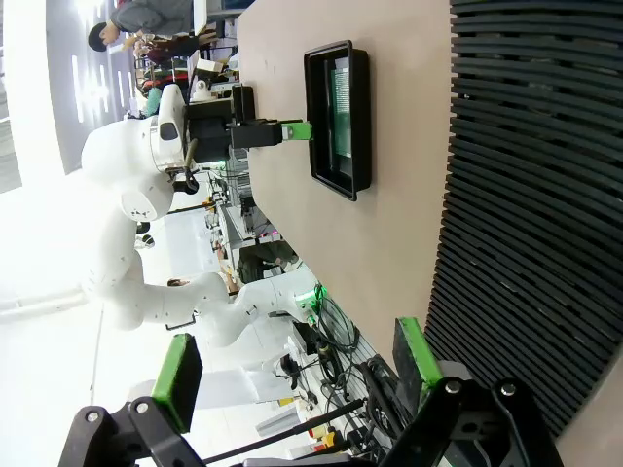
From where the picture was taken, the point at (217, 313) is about 39 inches away.
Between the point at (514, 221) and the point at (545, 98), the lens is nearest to the point at (545, 98).
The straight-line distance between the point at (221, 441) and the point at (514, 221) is 109 inches.
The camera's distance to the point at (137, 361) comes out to 121 inches.
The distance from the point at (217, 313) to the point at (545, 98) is 38 inches.
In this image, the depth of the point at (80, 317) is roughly 136 inches.
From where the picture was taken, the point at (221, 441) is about 93 inches away.
